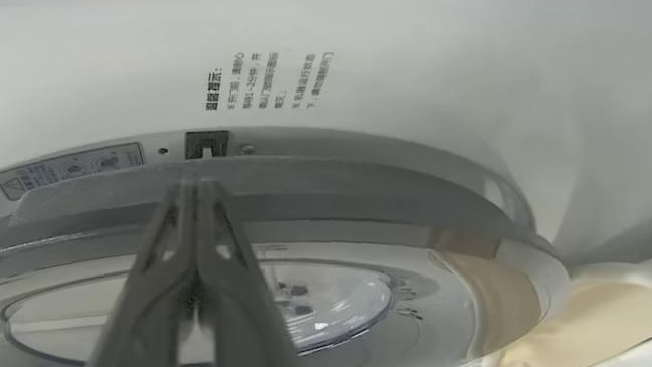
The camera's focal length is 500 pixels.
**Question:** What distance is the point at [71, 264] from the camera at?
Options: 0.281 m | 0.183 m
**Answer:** 0.183 m

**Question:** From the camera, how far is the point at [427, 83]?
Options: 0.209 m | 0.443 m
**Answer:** 0.209 m

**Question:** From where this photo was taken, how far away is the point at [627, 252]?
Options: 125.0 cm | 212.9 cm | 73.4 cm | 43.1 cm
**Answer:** 43.1 cm

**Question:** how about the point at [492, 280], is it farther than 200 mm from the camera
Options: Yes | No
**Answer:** Yes

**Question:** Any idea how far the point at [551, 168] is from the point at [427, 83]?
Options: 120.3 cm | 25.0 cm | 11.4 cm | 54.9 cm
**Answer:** 11.4 cm

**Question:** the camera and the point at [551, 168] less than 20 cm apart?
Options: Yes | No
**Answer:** No

